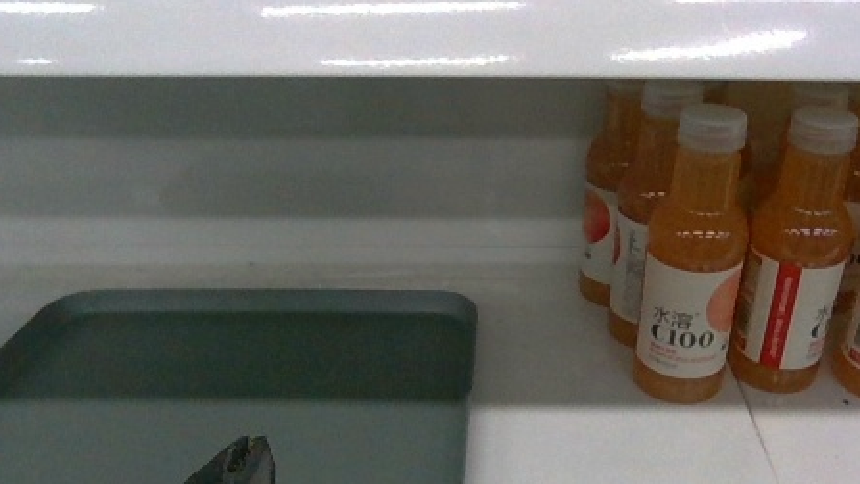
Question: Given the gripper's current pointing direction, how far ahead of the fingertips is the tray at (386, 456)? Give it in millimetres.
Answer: roughly 278mm

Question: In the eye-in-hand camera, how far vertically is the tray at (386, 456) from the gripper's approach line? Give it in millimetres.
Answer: 261mm down

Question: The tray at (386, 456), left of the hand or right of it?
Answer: left

